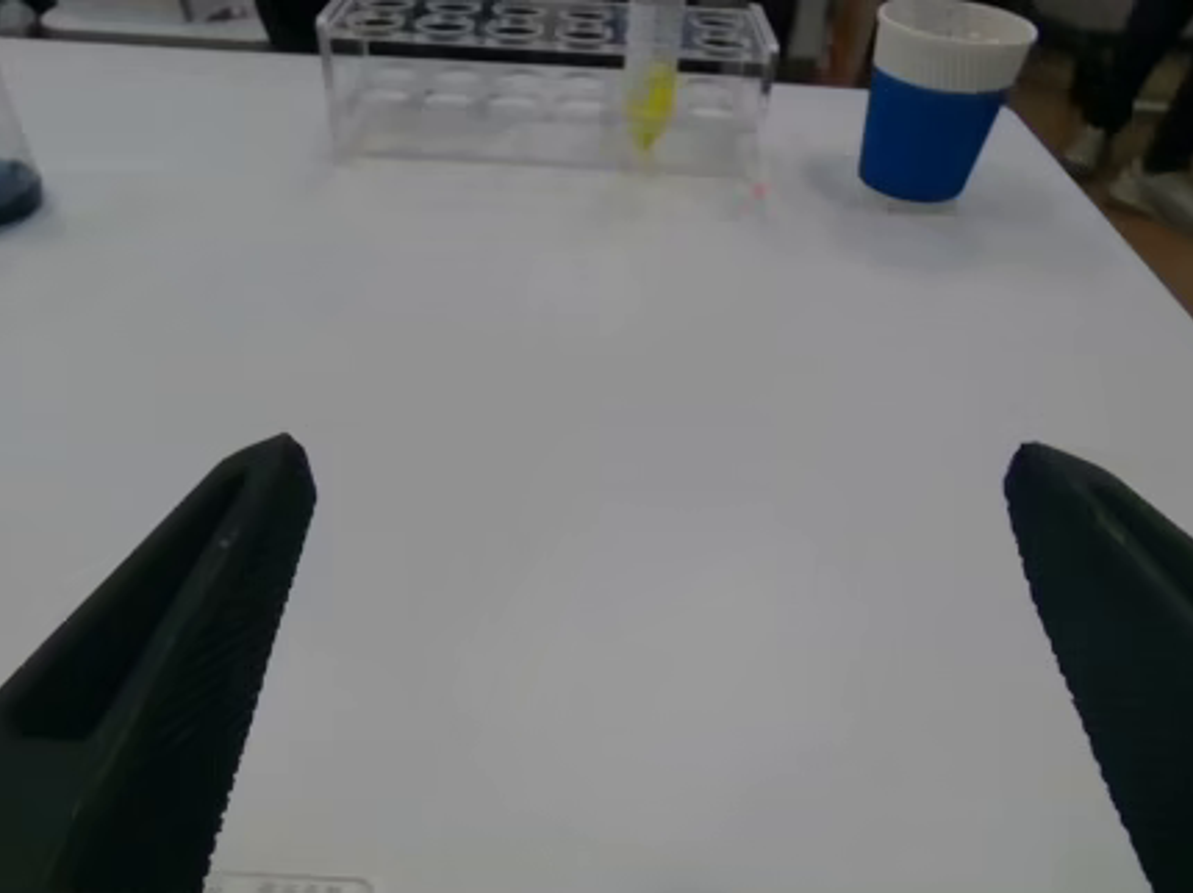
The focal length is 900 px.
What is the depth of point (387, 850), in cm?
21.8
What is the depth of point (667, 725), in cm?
24.8
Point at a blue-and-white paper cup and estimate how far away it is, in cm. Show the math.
Position in the image: (953, 42)
Opposite edges: (873, 90), (996, 111)
Size in the image = sqrt((996 - 873)^2 + (111 - 90)^2) = 125 px
Actual size: about 6.2 cm
Depth = focal length * actual size / size in the image = 900 * 6.2 / 125 = 44.6 cm
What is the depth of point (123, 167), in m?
0.486
